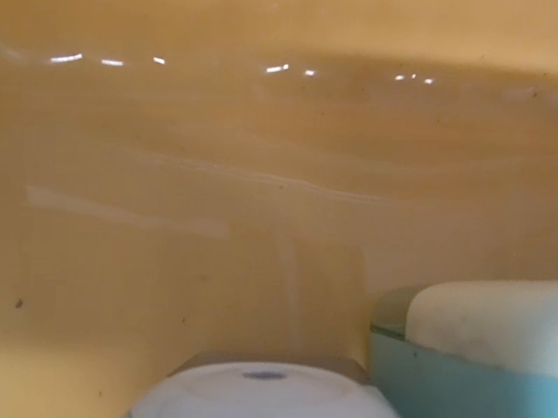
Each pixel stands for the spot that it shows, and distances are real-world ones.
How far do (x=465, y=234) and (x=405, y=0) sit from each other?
7.1 centimetres

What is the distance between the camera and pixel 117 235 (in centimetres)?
14.4

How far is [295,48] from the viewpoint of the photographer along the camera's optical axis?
0.154 meters

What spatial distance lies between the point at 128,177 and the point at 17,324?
5.4 centimetres

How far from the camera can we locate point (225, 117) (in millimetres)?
154

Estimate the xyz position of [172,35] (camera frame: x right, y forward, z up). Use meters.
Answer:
(-0.032, 0.146, 0.047)

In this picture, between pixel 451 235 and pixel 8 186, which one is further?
pixel 451 235

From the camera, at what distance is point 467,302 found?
10.4 cm

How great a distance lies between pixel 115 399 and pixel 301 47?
0.384 feet

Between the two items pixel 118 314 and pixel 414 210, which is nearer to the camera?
pixel 118 314

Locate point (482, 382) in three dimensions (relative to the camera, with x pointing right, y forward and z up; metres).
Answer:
(0.040, 0.092, -0.033)

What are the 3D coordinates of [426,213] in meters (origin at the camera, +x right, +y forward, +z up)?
(0.049, 0.162, -0.003)

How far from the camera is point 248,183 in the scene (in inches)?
6.01

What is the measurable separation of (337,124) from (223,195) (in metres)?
0.043

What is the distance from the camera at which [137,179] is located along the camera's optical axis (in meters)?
0.147

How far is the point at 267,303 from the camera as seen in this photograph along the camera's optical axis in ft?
0.488

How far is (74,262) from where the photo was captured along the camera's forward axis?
14.1 centimetres

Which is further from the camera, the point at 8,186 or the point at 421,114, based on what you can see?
the point at 421,114

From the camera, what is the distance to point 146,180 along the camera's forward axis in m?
0.148

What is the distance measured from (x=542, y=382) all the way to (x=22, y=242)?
138 mm

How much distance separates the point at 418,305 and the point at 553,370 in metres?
0.042
